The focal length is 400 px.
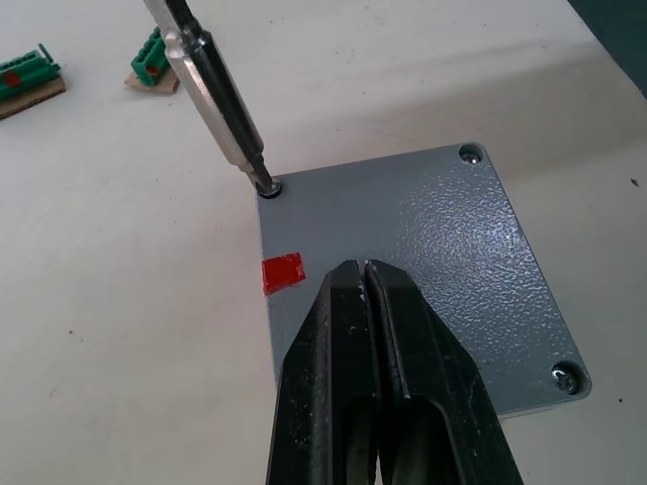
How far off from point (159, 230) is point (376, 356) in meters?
0.139

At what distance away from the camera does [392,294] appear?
7.7cm

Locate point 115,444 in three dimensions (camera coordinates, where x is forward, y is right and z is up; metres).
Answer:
(0.135, -0.071, -0.070)

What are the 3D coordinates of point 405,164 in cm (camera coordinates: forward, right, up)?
(12.5, 2.6, 2.4)

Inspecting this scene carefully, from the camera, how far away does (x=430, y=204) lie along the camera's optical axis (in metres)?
0.117

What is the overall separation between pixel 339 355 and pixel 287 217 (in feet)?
0.203

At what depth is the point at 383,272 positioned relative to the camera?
3.53 inches

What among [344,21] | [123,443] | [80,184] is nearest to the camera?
[123,443]

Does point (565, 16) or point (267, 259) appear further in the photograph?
point (565, 16)

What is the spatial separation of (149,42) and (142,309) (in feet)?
0.488

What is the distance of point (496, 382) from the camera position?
9.3cm

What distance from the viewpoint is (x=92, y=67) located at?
0.764ft

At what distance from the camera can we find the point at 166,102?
0.705 ft

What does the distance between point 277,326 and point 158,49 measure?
0.607ft

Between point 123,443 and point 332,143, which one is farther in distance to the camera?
point 332,143

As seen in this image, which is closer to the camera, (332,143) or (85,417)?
(85,417)

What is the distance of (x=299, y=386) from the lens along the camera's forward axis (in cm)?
6.0

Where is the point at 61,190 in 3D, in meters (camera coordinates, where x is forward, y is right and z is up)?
(0.191, -0.127, 0.024)

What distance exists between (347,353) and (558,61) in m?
0.228

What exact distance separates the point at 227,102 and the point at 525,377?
9.4cm

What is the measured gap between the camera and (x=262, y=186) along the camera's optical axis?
4.53 inches

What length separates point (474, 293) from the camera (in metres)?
0.104

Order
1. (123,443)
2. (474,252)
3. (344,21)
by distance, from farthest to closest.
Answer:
(344,21)
(123,443)
(474,252)
